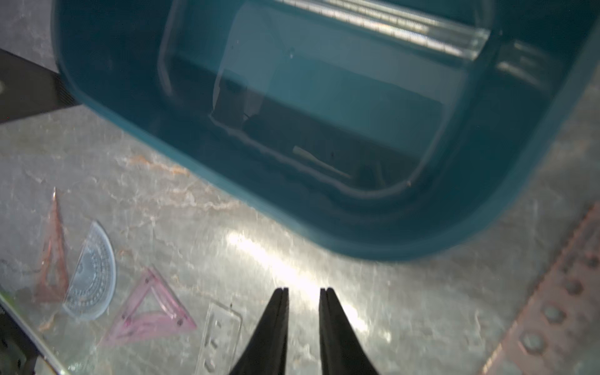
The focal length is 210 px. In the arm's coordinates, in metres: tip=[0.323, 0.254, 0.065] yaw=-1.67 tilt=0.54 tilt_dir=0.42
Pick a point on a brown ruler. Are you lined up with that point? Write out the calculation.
Brown ruler: pixel (548, 330)
Spot straight below the gripper: (325, 258)
Gap right in the picture ≈ 0.126 m
Gap up in the picture ≈ -0.026 m
Picture right, in the arm's axes = (cos(yaw), sin(yaw)) = (cos(-1.67), sin(-1.67)) = (-0.099, -0.995)
Picture up, in the arm's axes = (-sin(yaw), cos(yaw)) = (0.995, -0.099)
Move = gap right × picture right + gap up × picture up = 0.126 × (-0.099, -0.995) + (-0.026) × (0.995, -0.099) = (-0.038, -0.123) m
Goal = tip + move = (0.323, 0.254) + (-0.038, -0.123) = (0.285, 0.131) m
Length of the move = √((-0.038)² + (-0.123)²) = 0.129 m
Lined up (within 0.02 m)? 0.129 ≥ 0.02, so no
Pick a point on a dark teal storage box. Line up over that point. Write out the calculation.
Dark teal storage box: pixel (376, 119)
Spot straight below the gripper: (325, 258)
Gap right in the picture ≈ 0.033 m
Gap up in the picture ≈ 0.090 m
Picture right, in the arm's axes = (cos(yaw), sin(yaw)) = (cos(-1.67), sin(-1.67)) = (-0.099, -0.995)
Picture up, in the arm's axes = (-sin(yaw), cos(yaw)) = (0.995, -0.099)
Move = gap right × picture right + gap up × picture up = 0.033 × (-0.099, -0.995) + 0.090 × (0.995, -0.099) = (0.086, -0.042) m
Goal = tip + move = (0.323, 0.254) + (0.086, -0.042) = (0.409, 0.212) m
Length of the move = √(0.086² + (-0.042)²) = 0.096 m
Lined up before moving (within 0.02 m)? 0.096 ≥ 0.02, so no
